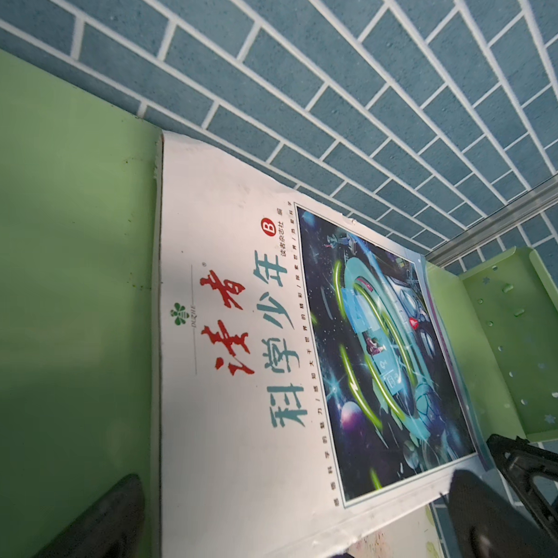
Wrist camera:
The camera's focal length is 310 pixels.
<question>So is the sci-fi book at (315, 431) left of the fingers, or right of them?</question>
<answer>right</answer>
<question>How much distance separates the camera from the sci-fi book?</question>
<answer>~148 mm</answer>
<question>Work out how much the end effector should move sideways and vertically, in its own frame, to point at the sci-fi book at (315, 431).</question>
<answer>right by 10 mm and down by 28 mm</answer>
